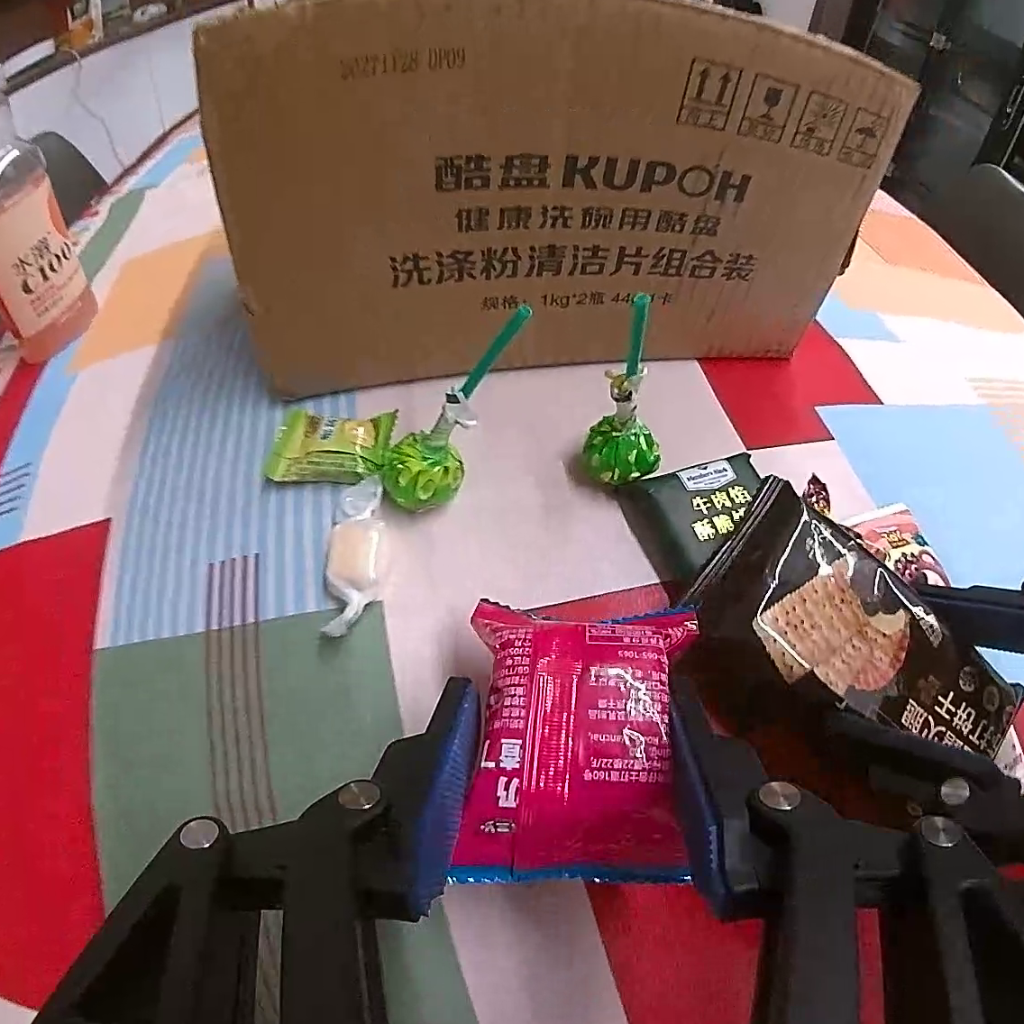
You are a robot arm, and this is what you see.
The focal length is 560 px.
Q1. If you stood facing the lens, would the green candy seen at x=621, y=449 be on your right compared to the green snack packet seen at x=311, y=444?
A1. no

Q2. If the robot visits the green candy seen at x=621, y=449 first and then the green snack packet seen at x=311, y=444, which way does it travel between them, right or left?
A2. left

